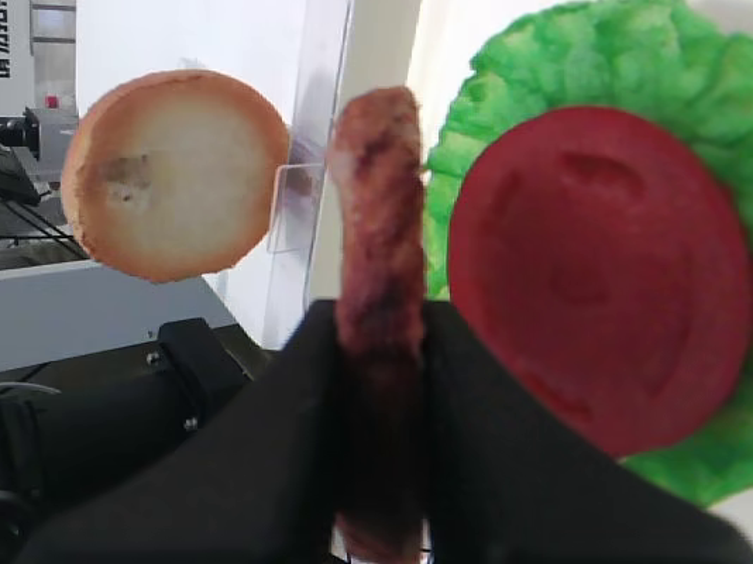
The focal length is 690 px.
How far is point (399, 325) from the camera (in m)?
0.101
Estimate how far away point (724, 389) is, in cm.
13.5
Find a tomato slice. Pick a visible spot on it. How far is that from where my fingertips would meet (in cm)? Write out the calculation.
Where the fingertips would meet: pixel (379, 344), depth ≈ 12.2 cm
Tomato slice: pixel (601, 264), depth ≈ 15.4 cm
Forward = object depth - fingertip depth = 15.4 - 12.2 = 3.2 cm
Right of the fingertips ≈ 4.9 cm
Down from the fingertips ≈ -1.2 cm
Distance = sqrt(forward^2 + right^2 + down^2) = sqrt(3.2^2 + 4.9^2 + (-1.2)^2) = 6.0 cm
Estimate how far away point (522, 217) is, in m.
0.171
